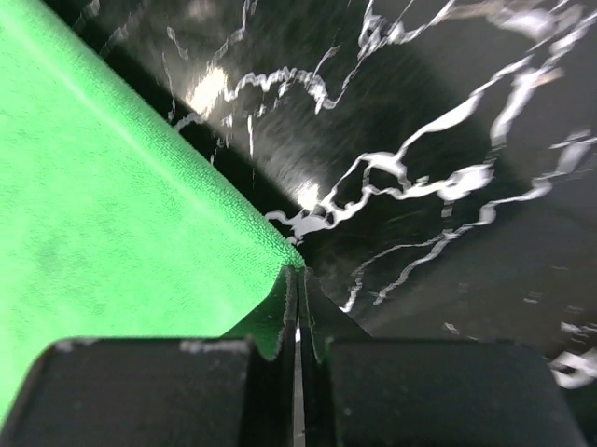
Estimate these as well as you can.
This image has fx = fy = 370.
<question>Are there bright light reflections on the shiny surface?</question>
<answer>Yes, there are.</answer>
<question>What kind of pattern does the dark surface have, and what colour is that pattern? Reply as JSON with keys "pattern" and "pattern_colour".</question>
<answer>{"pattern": "marble-like veins", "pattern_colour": "white"}</answer>
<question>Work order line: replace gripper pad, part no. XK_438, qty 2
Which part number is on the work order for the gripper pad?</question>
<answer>XK_438</answer>
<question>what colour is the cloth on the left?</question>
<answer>The cloth is bright green.</answer>
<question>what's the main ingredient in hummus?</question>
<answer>Chickpeas</answer>
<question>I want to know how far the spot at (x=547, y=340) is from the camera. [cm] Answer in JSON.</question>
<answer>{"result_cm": 17.0}</answer>
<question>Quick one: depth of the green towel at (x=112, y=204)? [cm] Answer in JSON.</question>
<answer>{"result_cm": 17.1}</answer>
